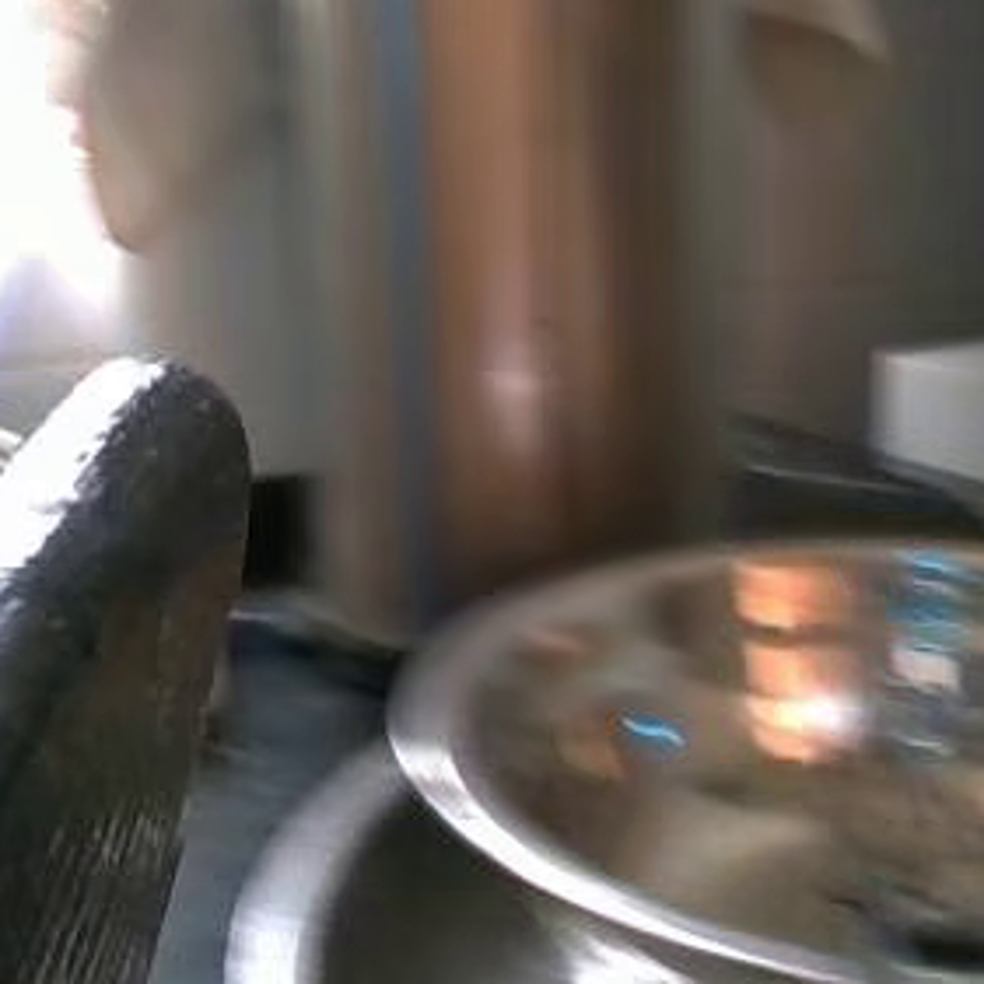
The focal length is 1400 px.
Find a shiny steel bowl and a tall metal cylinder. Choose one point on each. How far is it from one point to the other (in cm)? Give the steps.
Shiny steel bowl: pixel (709, 744), depth ≈ 23.5 cm
Tall metal cylinder: pixel (467, 78), depth ≈ 32.6 cm
Difference across the image ≈ 14.0 cm
Depth difference = 32.6 - 23.5 = 9.1 cm
Distance = √(difference across the image² + depth difference²) = √(14.0² + 9.1²) = 16.7 cm
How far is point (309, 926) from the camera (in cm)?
17.8
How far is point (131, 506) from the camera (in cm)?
8.0
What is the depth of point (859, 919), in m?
0.219
